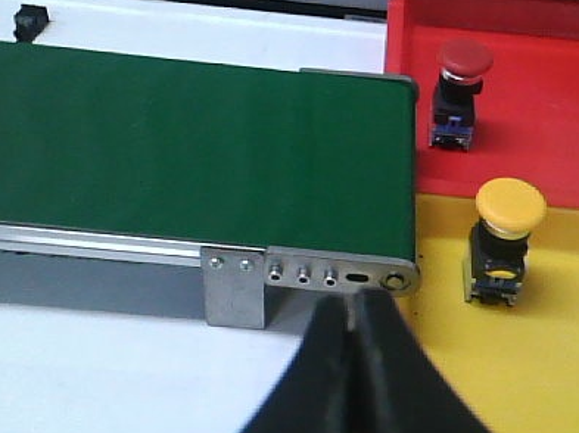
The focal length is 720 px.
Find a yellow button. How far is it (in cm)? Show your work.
Location: (510, 205)
Opposite edges: (488, 182), (533, 227)
Span in pixels = √((533 - 488)² + (227 - 182)²) = 64 px
Real span ≈ 3.5 cm
Depth = focal length × real span / span in pixels = 720 × 3.5 / 64 = 39.4 cm
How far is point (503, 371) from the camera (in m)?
0.401
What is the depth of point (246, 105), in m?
0.449
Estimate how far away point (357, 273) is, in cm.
37.2
